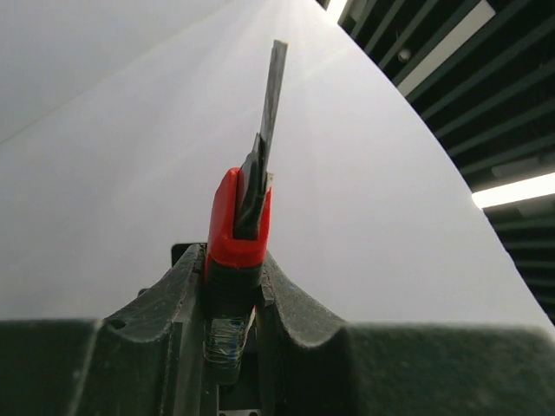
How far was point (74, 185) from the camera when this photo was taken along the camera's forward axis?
0.734 metres

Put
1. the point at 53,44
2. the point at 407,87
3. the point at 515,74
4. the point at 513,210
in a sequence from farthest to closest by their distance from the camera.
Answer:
the point at 407,87, the point at 513,210, the point at 515,74, the point at 53,44

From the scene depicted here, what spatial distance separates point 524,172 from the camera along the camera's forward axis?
99.95 inches

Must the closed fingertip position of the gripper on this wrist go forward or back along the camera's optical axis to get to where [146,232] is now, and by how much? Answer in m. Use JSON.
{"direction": "forward", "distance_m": 0.589}

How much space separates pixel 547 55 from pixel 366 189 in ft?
6.420

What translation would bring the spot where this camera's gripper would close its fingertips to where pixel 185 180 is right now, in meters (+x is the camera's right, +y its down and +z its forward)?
(-0.174, -0.076, 0.616)

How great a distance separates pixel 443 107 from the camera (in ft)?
9.245

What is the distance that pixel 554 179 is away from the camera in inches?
89.93

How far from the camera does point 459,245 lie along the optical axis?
0.780 metres

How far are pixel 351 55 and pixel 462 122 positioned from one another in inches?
87.09

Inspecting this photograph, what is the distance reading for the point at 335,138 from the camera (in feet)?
2.619

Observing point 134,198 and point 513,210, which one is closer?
point 134,198

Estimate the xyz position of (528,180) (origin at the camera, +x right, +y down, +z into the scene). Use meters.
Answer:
(1.495, -0.163, 2.408)

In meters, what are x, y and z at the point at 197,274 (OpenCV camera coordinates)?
(-0.025, 0.021, 0.115)

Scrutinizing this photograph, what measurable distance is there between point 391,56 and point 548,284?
196.3 centimetres

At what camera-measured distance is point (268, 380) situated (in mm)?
94

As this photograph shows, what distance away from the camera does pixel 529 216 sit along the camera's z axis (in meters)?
2.687

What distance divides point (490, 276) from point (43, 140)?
95.1 cm

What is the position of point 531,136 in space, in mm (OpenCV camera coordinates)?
(1490, -422, 2379)

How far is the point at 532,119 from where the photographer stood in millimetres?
2315

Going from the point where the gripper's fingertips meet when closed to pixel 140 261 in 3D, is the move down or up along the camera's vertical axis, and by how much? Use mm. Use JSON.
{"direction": "down", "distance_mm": 88}

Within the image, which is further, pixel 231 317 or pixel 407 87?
pixel 407 87

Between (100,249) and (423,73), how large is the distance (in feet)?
8.795

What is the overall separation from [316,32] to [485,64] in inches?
78.78

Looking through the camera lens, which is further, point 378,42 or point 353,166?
point 378,42

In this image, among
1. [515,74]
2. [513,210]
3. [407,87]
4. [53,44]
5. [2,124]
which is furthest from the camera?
[407,87]

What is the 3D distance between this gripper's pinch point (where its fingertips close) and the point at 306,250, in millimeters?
609
